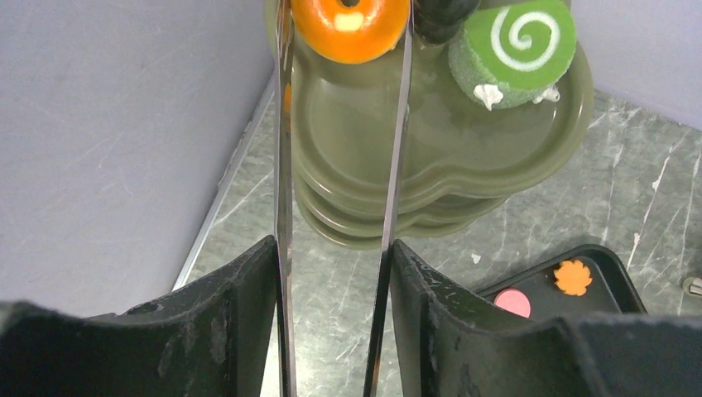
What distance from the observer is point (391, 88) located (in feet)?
0.687

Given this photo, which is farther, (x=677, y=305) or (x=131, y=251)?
(x=677, y=305)

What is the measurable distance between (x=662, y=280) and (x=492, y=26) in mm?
455

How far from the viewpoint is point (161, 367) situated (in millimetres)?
56

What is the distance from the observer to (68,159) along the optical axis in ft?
0.789

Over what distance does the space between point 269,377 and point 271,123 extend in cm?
31.9

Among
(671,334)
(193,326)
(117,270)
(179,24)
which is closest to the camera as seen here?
(671,334)

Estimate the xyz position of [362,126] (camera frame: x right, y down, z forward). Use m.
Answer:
(0.007, -0.043, 0.210)

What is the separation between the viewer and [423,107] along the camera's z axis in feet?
0.682

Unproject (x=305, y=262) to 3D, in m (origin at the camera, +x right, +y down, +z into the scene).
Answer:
(-0.056, 0.078, 0.449)

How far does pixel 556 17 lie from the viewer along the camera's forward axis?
7.06 inches

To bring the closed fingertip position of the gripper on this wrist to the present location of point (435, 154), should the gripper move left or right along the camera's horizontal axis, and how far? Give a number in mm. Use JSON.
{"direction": "right", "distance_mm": 55}

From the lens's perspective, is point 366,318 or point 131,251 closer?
point 131,251

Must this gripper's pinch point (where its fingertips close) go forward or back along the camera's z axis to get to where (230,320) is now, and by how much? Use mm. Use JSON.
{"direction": "back", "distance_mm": 63}

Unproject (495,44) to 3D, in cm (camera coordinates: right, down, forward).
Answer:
(7.3, -7.9, 17.8)

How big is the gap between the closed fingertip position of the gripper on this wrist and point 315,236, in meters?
0.306

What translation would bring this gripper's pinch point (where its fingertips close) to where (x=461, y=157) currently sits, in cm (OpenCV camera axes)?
(7.0, -4.2, 5.5)

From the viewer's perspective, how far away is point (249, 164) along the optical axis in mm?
463

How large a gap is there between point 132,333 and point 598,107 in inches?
22.29

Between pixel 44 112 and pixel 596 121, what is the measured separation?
0.567m

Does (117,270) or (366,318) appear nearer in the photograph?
(117,270)

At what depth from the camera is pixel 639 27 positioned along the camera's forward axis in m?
0.364

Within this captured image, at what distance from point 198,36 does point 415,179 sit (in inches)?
9.66

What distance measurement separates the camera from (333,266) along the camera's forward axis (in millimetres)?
449

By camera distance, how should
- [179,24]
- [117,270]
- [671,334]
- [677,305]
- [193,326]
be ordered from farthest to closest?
[677,305] → [117,270] → [179,24] → [193,326] → [671,334]

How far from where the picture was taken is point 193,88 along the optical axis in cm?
34.0

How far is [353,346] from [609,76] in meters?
0.464
